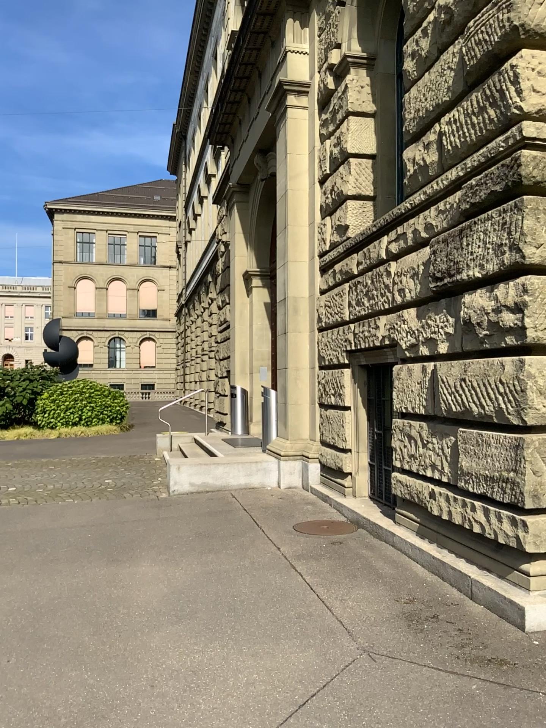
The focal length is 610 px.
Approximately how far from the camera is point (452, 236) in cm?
468

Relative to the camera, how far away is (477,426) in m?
4.27

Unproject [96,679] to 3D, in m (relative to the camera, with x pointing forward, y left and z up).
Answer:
(3.05, 0.88, -1.62)

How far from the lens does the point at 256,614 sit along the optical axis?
384 cm

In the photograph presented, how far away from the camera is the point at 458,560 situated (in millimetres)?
4438

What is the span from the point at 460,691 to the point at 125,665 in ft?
5.61

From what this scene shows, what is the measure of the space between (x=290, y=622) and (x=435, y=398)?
2.10 m

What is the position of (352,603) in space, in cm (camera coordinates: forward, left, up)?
(400, -53, -162)

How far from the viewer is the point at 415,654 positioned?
335cm

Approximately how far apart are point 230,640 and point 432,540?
80.7 inches

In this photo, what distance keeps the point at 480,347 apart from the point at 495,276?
0.51 meters

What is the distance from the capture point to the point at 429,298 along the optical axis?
5.00 meters

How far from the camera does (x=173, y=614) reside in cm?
381

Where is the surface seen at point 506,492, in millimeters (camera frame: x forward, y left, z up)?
(3971, -1530, -887)

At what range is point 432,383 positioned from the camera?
16.1 ft

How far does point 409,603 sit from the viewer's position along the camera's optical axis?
3.99 m
